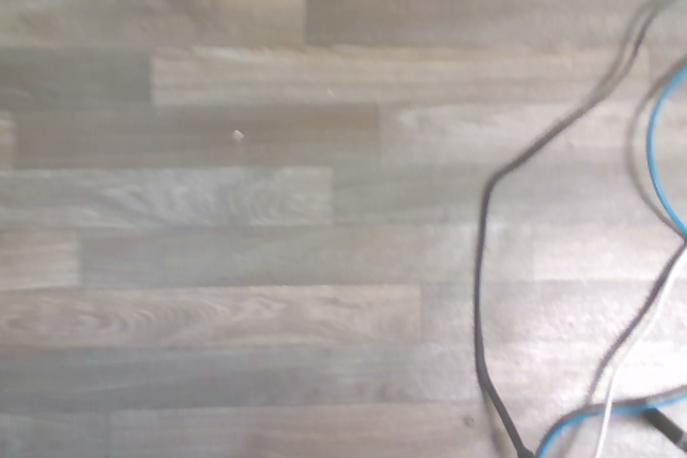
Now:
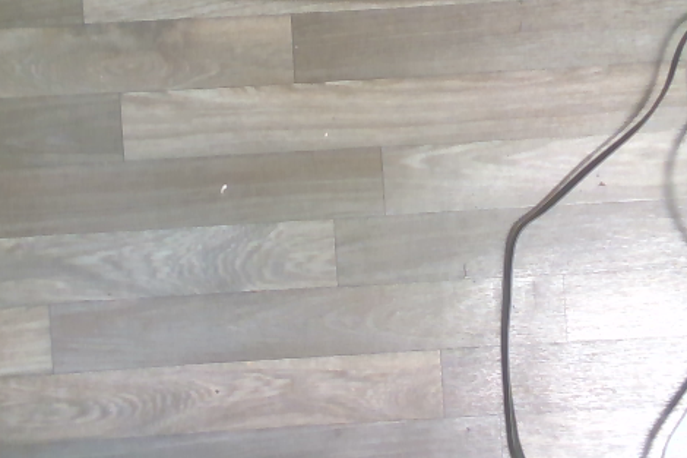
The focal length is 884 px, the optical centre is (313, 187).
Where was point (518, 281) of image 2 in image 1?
[492, 226]
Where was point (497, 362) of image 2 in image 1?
[470, 296]
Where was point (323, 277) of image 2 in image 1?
[321, 216]
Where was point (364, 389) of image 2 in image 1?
[353, 316]
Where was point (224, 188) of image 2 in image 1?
[238, 134]
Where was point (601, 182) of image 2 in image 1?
[569, 142]
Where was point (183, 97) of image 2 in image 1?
[205, 52]
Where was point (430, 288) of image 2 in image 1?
[414, 230]
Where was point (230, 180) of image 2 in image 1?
[243, 128]
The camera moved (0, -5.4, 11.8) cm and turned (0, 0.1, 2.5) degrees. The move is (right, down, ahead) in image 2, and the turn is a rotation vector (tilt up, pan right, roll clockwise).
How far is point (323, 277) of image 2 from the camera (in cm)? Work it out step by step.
Match in image 1: (321, 216)
Lens distortion: small
With the camera's turn undone = (321, 216) rotated by (0, -0.1, -2.5) degrees = (321, 216)
Shift in y = 216 - 277 = -61 px
Pixels from centre = 216 - 187 = 29 px
Depth = (focal length * move down - pixels from centre * move ahead) / shift = (884 * (-5.4) - 29 * 11.8) / (-61) = (-4773.6 - 342.2) / (-61) = -5115.8 / (-61) = 83.9 cm
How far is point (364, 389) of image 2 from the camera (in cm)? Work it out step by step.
Match in image 1: (353, 316)
Lens distortion: small
With the camera's turn undone = (353, 316) rotated by (0, -0.1, -2.5) degrees = (357, 314)
Shift in y = 314 - 389 = -75 px
Pixels from centre = 314 - 187 = 127 px
Depth = (focal length * move down - pixels from centre * move ahead) / shift = (884 * (-5.4) - 127 * 11.8) / (-75) = (-4773.6 - 1498.6) / (-75) = -6272.2 / (-75) = 83.6 cm
